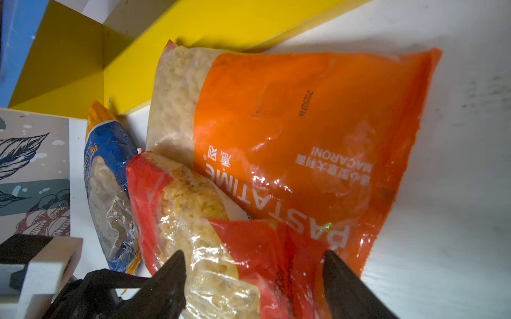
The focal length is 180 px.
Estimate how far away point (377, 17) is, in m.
0.128
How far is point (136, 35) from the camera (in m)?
0.301
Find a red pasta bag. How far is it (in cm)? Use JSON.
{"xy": [254, 265], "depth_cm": 9.0}
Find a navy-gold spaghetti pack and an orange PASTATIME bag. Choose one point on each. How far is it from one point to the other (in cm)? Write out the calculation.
Navy-gold spaghetti pack: at (110, 151), depth ≈ 28.8 cm
Orange PASTATIME bag: at (299, 129), depth ≈ 12.0 cm
Offset in the image plane ≈ 26.1 cm
Depth offset = 28.8 − 12.0 = 16.8 cm
Total distance = √(offset in the image plane² + depth offset²) = √(26.1² + 16.8²) = 31.0 cm
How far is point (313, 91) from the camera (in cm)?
11.6
